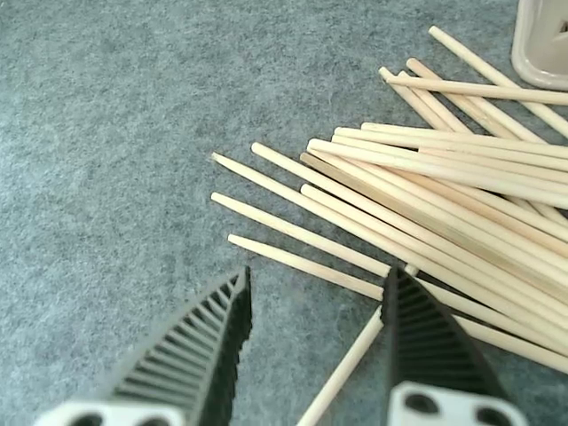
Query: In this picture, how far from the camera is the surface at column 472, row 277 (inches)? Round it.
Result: 6
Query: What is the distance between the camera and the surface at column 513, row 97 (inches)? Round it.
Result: 8
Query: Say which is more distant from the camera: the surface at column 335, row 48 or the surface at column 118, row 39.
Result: surface at column 118, row 39
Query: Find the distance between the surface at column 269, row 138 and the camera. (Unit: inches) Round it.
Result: 9
